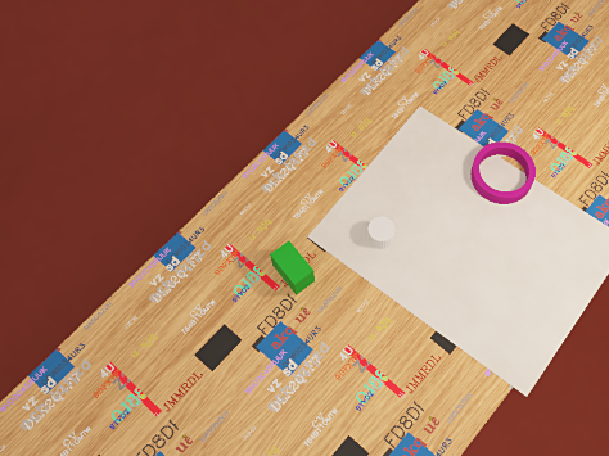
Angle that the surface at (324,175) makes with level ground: 0°
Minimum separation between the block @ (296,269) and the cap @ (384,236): 100 millimeters
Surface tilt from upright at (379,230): 90°
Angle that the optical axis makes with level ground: 67°
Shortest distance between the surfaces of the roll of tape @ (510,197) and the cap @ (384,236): 147 millimeters
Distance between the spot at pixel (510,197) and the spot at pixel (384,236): 202 millimeters
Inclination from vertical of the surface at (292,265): 90°
